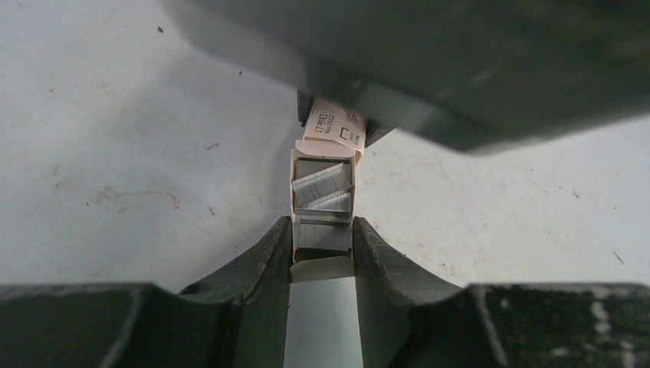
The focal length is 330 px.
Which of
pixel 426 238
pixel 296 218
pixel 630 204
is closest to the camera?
pixel 296 218

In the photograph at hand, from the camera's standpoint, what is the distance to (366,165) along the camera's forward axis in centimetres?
18.4

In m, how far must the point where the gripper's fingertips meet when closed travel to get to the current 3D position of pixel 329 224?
0.004

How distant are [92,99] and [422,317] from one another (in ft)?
0.69

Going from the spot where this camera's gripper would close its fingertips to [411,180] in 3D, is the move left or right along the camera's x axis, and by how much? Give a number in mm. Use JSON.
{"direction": "right", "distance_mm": 49}

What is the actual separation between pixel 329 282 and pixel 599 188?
17.1 cm

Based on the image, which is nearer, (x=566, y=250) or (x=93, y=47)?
(x=566, y=250)

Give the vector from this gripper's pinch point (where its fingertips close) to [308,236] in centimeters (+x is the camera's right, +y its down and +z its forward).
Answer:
(-0.6, 0.5, -0.5)

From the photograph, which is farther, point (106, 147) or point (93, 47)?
point (93, 47)

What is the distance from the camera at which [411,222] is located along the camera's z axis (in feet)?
0.56

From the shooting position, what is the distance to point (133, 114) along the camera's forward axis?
0.18m

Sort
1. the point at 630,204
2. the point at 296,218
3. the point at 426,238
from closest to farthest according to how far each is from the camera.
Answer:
the point at 296,218 → the point at 426,238 → the point at 630,204

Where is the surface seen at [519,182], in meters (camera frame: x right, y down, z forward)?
(0.112, -0.001, 0.190)

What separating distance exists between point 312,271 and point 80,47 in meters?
0.20

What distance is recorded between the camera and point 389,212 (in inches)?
6.83

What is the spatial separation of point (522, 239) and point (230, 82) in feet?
0.62

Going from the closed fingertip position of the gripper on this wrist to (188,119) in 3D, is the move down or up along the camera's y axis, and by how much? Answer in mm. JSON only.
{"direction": "up", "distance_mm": 55}

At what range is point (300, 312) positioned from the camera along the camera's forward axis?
14.8cm

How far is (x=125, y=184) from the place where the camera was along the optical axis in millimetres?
165

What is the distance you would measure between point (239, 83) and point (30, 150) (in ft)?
0.37

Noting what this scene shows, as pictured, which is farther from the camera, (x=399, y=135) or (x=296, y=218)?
(x=399, y=135)

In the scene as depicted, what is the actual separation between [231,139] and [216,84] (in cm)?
4.0

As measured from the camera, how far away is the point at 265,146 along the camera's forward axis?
182 mm

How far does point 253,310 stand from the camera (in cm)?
6.2

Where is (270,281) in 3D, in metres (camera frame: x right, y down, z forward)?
(-0.014, 0.024, 0.081)

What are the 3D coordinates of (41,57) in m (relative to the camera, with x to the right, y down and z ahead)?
(-0.167, -0.074, 0.191)

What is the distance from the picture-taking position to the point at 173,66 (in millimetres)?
198
